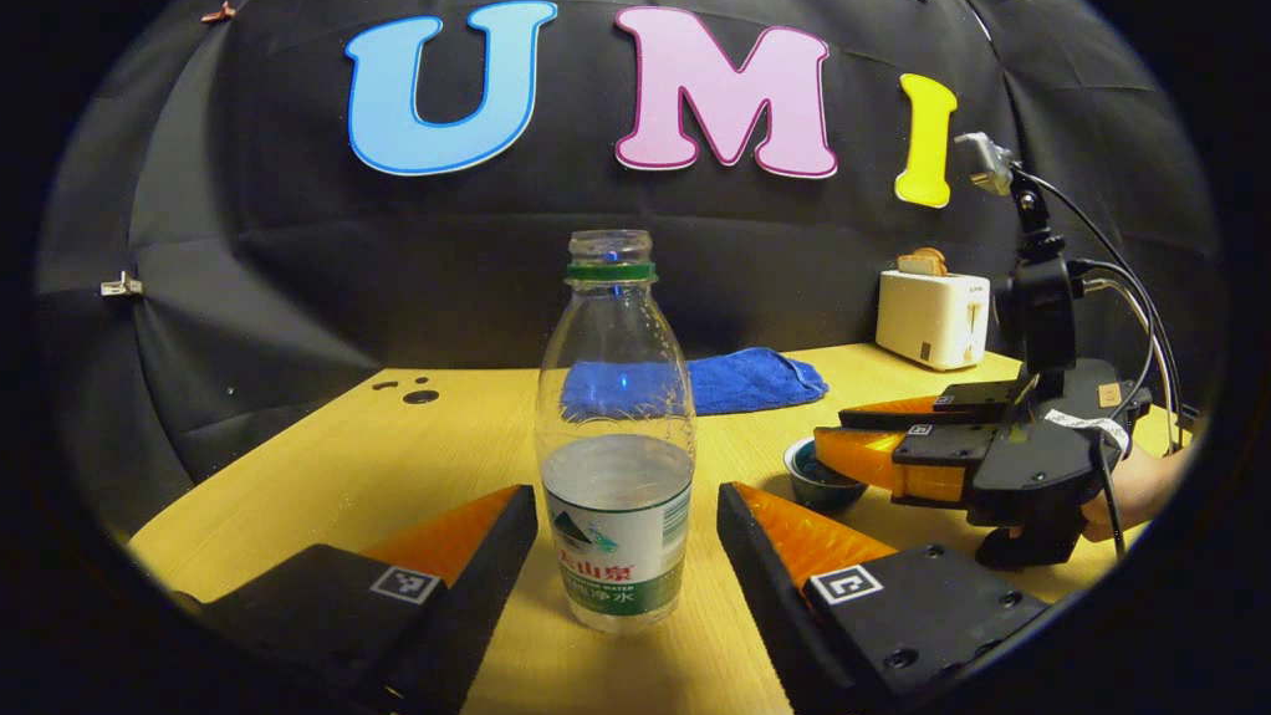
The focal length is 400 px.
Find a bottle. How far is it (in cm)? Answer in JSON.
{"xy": [613, 404], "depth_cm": 12.8}
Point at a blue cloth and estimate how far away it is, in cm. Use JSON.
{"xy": [751, 379], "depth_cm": 52.3}
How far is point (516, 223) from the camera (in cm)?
55.2
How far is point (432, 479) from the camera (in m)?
0.317
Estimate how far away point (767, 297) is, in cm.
65.5
